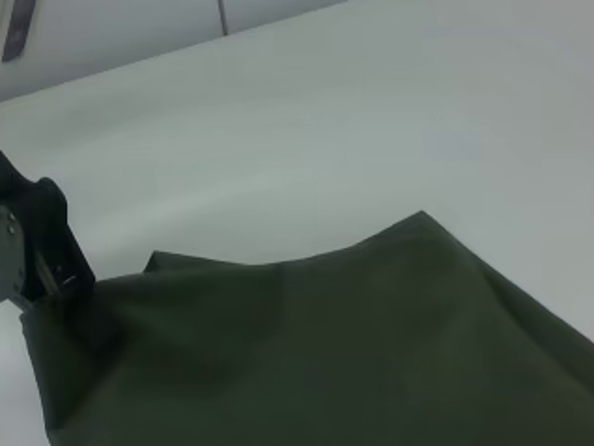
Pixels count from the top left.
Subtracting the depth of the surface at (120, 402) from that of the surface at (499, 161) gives 0.137 m.
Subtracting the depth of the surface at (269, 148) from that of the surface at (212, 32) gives 0.199 m.
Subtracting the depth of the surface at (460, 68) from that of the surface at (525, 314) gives -0.244 m.
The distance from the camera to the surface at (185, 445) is 0.497 m.
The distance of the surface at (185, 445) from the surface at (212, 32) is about 0.506 m.
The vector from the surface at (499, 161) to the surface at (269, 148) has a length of 0.150 m.
